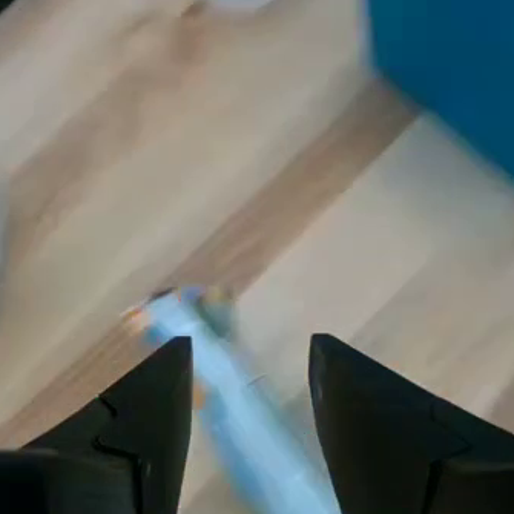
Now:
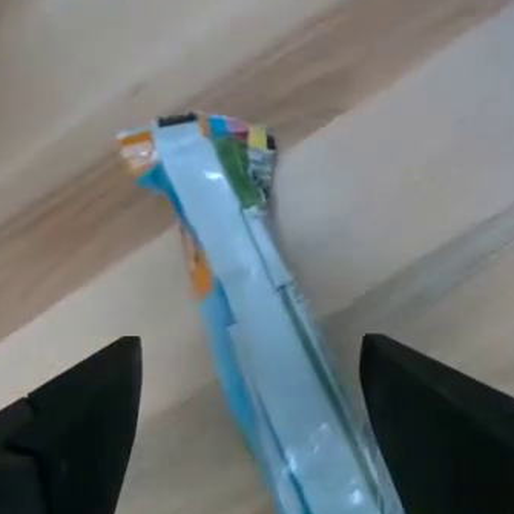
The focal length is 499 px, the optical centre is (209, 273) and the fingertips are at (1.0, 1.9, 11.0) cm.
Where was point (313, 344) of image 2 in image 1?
[282, 418]
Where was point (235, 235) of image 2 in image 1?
[216, 358]
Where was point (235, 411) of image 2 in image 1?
[237, 485]
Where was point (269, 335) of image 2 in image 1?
[251, 418]
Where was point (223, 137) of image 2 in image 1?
[193, 298]
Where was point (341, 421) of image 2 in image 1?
[308, 474]
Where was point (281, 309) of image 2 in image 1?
[256, 397]
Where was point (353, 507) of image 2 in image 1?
out of view
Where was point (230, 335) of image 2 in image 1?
[225, 425]
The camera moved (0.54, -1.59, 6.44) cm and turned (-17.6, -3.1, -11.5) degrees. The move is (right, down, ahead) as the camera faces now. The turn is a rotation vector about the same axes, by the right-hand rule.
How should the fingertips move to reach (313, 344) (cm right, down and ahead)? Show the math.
Same point in image 1: (282, 418)
Lens distortion: small
With the camera's turn undone = (282, 418) rotated by (17.6, 3.1, 11.5) degrees = (292, 276)
Parallax in y = 276 − 344 = -68 px
Pixels from centre = 276 − 273 = 3 px
Depth = (focal length × move down − pixels from centre × move ahead) ÷ parallax = (499 × (-1.59) − 3 × 6.44) ÷ (-68) = (-793.41 − 19.32) ÷ (-68) = -812.73 ÷ (-68) = 12.0 cm
Right of the camera = (x − centre x) × depth ÷ focal length = (313 − 209) × 12.0 ÷ 499 = 2.5 cm
Down from the camera = (y − centre y) × depth ÷ focal length = (344 − 273) × 12.0 ÷ 499 = 1.7 cm
Offset = (right, down, depth) − fingertips = (2.5, 1.7, 12.0) − (1.0, 1.9, 11.0) = (1.5, -0.2, 1.0) cm
Is that point where the fingertips would close? maybe
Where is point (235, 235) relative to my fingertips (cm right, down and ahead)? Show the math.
Same point in image 1: (216, 358)
Lens distortion: small
With the camera's turn undone = (216, 358) rotated by (17.6, 3.1, 11.5) degrees = (241, 207)
Parallax in y = 207 − 235 = -28 px
Pixels from centre = 207 − 273 = -66 px
Depth = (focal length × move down − pixels from centre × move ahead) ÷ parallax = (499 × (-1.59) − (-66) × 6.44) ÷ (-28) = (-793.41 − (-425.04)) ÷ (-28) = -368.37 ÷ (-28) = 13.2 cm
Right of the camera = (x − centre x) × depth ÷ focal length = (235 − 209) × 13.2 ÷ 499 = 0.7 cm
Down from the camera = (y − centre y) × depth ÷ focal length = (235 − 273) × 13.2 ÷ 499 = -1.0 cm
Offset = (right, down, depth) − fingertips = (0.7, -1.0, 13.2) − (1.0, 1.9, 11.0) = (-0.3, -2.9, 2.2) cm
Is that point where the fingertips would close? no
